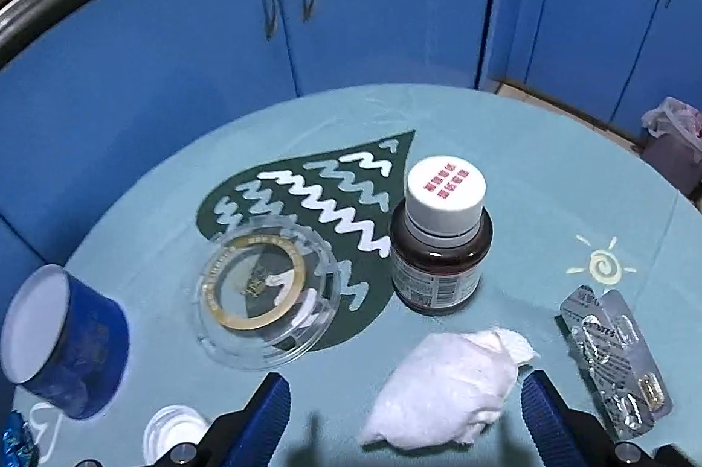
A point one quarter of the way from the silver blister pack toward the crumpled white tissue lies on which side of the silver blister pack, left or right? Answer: left
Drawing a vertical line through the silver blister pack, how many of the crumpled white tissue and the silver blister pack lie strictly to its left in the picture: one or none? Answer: one
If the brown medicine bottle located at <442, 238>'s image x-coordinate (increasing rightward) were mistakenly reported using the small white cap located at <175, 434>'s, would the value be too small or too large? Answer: too small
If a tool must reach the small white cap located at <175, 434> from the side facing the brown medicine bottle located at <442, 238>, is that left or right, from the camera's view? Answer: right
